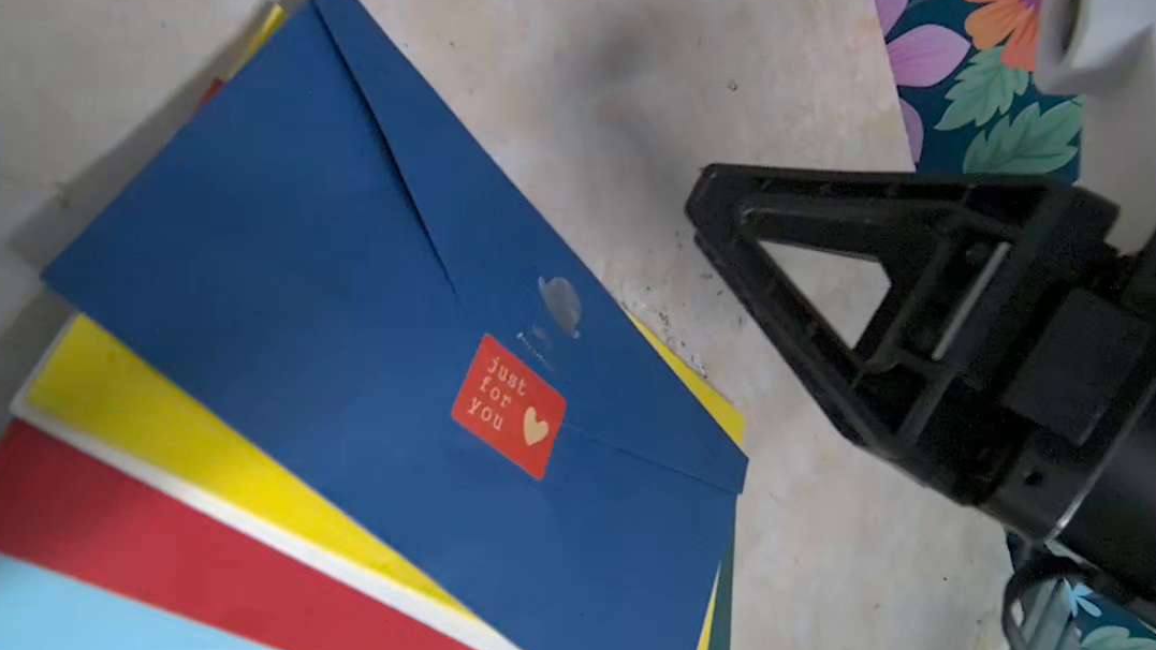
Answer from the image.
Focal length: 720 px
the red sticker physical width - 2.5 cm
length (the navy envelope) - 21.7 cm
